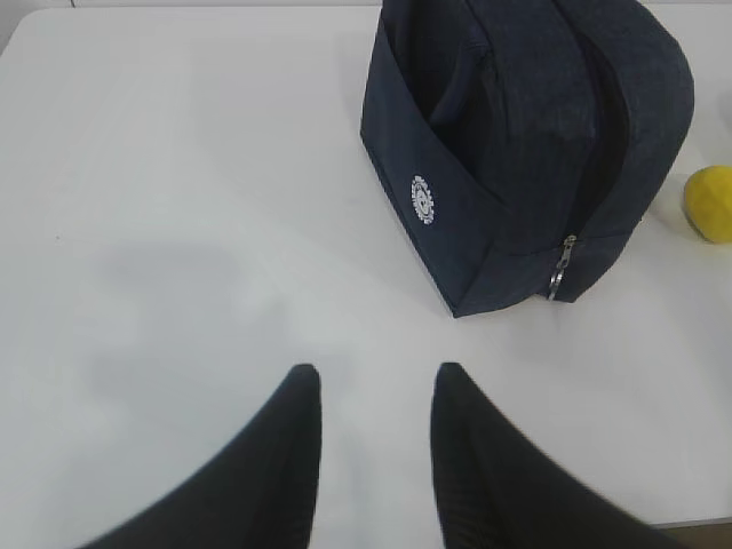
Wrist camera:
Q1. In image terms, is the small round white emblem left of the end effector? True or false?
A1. False.

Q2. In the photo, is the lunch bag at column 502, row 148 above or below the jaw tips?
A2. Above.

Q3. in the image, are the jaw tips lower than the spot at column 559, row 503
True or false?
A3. False.

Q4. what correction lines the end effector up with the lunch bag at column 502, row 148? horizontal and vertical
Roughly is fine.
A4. Right by 0.06 meters, then up by 0.03 meters.

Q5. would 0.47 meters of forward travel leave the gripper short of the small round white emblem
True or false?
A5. False.

